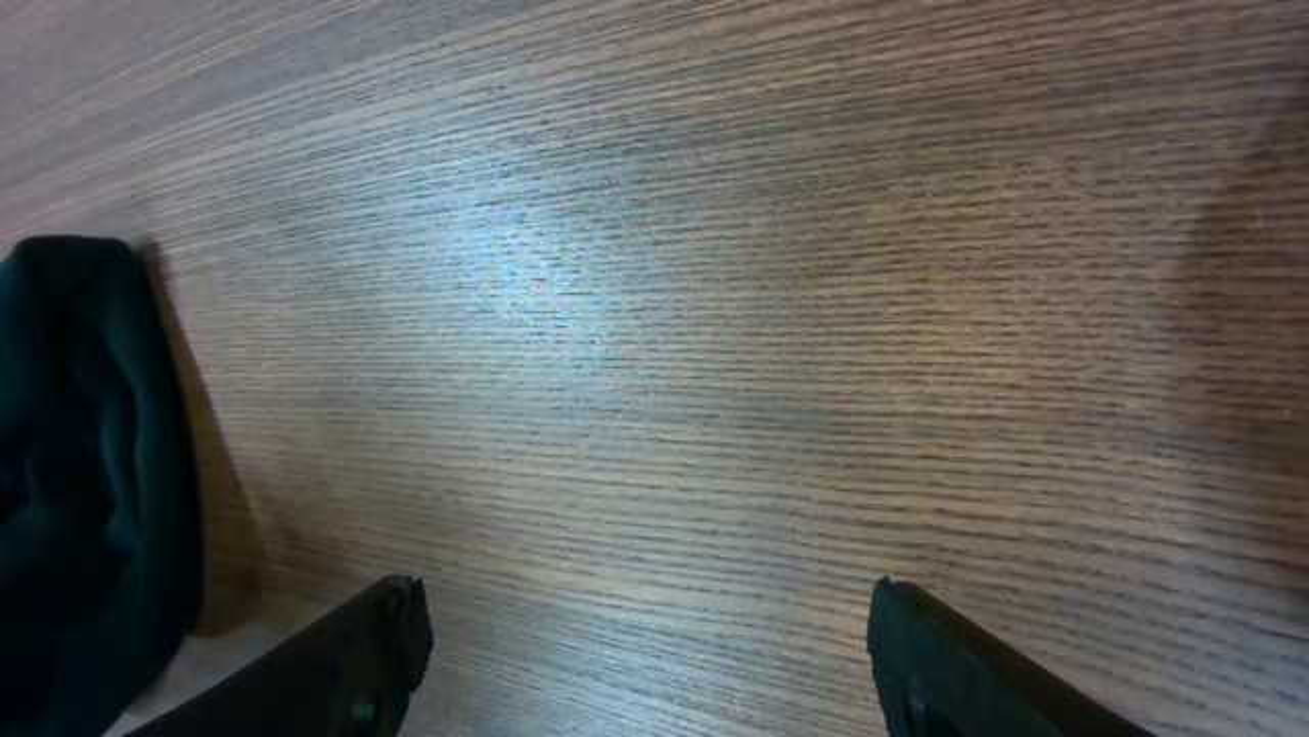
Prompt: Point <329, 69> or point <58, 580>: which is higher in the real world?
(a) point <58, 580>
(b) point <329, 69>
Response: (a)

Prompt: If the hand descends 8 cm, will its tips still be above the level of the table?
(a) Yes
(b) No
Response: (b)

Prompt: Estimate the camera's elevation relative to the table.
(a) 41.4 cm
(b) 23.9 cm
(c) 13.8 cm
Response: (c)

